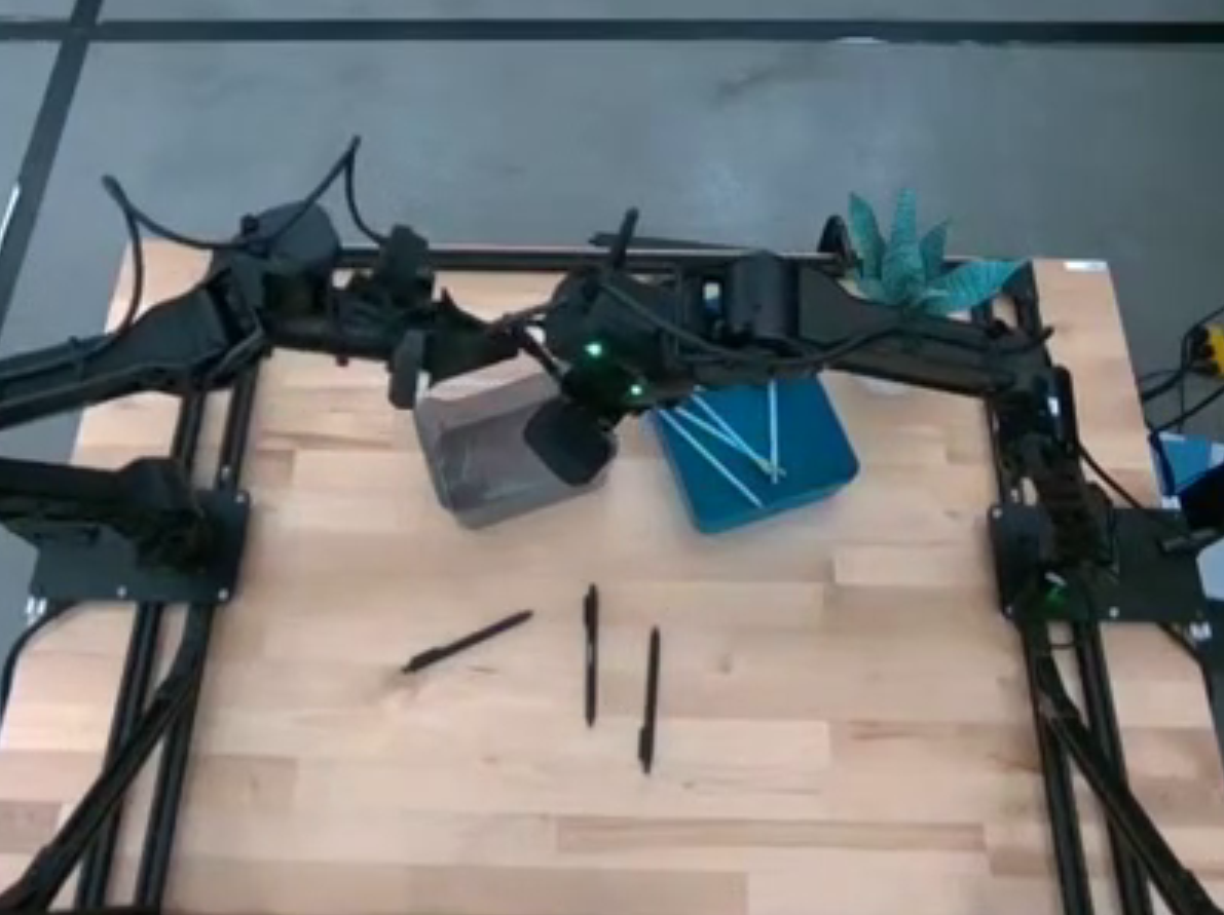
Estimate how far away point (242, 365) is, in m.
0.76
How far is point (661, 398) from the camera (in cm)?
71.6
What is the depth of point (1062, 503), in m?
0.84
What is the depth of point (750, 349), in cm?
60.9
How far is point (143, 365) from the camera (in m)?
0.73
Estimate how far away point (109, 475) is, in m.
0.88
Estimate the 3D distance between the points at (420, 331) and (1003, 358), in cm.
41.3
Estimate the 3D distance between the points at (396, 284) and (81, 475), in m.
0.34
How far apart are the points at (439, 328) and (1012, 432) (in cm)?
43.2
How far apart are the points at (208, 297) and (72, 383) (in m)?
0.12
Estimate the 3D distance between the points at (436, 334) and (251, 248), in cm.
15.0
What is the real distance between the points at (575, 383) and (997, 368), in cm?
30.8
